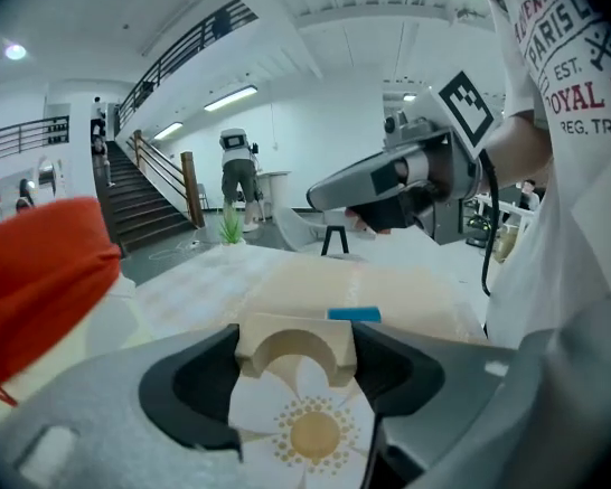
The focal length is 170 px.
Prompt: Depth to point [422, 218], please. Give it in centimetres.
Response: Approximately 15.2 cm.

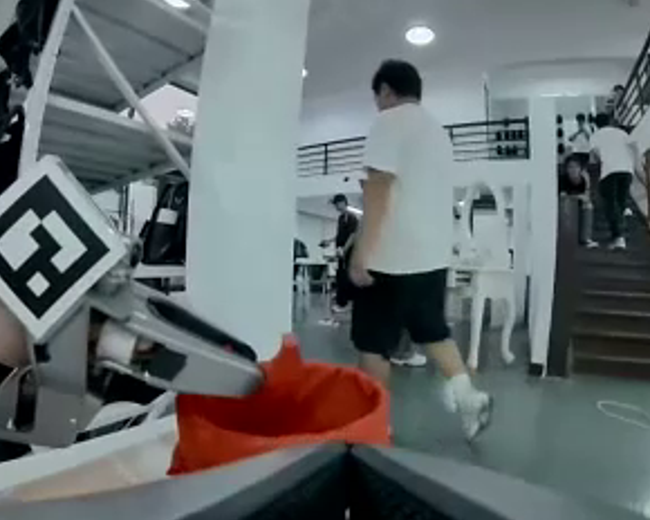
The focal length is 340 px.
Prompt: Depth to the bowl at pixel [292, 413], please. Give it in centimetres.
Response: Approximately 35.1 cm.

